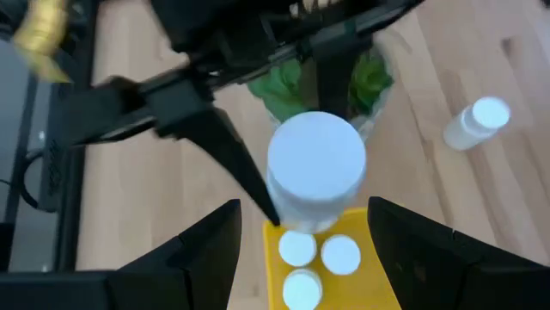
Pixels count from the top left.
Planning a pinch grasp on the bottle at [484, 117]: how wide is it (inches)? about 1.6 inches
From the camera, how far is the bottle at [484, 117] (inches)? about 11.5 inches
